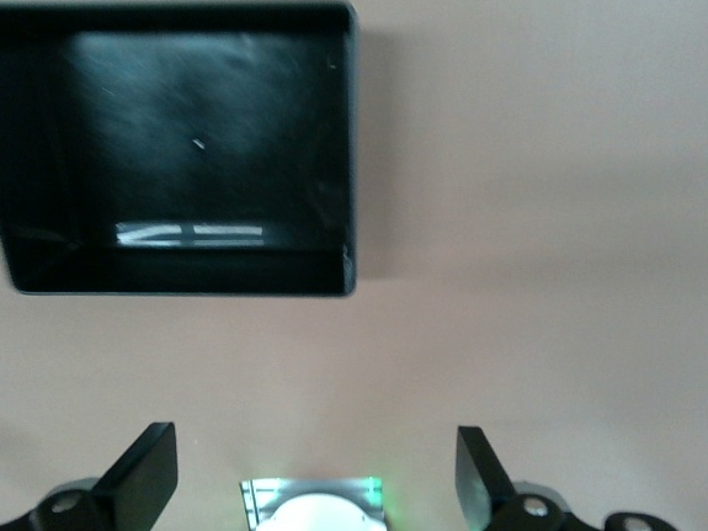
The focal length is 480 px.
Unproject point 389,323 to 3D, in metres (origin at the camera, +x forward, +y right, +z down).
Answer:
(0.558, 0.042, 0.068)

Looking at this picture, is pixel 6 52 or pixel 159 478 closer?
pixel 159 478

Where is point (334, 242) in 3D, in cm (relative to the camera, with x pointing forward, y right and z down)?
(51.9, -2.1, -2.5)

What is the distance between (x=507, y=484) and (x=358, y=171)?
40.5 centimetres

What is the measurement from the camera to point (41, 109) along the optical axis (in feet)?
1.52

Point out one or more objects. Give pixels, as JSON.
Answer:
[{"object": "black box", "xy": [346, 139]}]

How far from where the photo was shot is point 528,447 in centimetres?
62.6

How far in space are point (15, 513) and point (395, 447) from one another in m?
0.57

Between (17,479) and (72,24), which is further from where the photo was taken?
(17,479)

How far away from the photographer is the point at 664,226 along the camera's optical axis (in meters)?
0.51

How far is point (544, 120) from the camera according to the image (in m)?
0.47

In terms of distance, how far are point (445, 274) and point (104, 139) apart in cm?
38.6

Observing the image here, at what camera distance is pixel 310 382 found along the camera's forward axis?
1.947 ft

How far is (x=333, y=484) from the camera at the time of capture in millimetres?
659

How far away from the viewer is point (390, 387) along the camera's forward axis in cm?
59.4

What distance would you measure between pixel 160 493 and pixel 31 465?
0.69 m

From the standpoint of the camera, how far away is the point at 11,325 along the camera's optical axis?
0.57m
